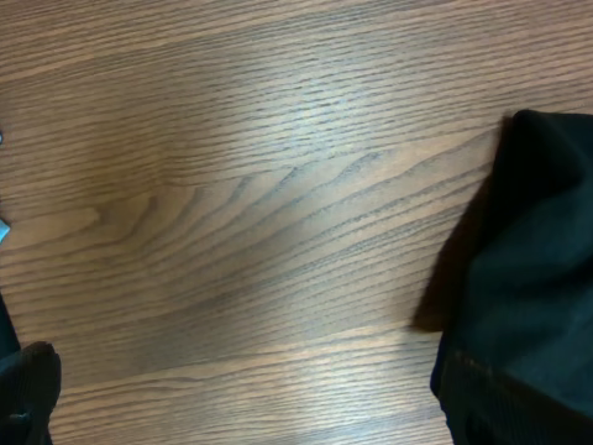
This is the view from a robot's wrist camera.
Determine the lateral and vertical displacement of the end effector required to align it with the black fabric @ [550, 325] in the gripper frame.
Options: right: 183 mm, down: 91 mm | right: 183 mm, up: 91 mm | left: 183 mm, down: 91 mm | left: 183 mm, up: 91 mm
right: 183 mm, down: 91 mm

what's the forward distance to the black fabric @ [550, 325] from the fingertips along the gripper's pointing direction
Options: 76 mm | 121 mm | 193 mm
121 mm

